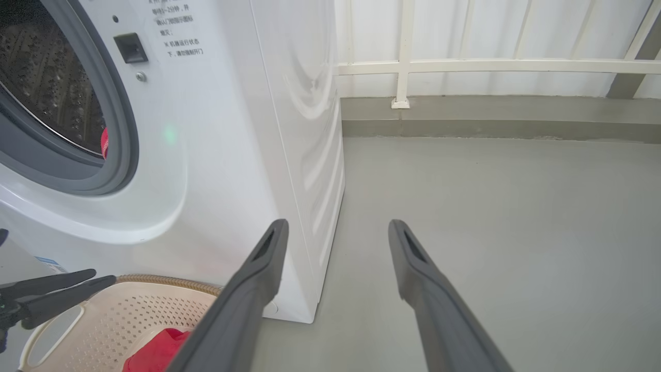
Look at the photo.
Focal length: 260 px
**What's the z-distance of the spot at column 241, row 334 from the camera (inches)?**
2.2 inches.

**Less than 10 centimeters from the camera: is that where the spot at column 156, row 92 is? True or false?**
False.

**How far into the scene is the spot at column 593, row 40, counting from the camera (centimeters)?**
79.0 centimeters.

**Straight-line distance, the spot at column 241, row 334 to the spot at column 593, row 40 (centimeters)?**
129.3 centimeters.

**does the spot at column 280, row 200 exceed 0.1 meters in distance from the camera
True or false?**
True.

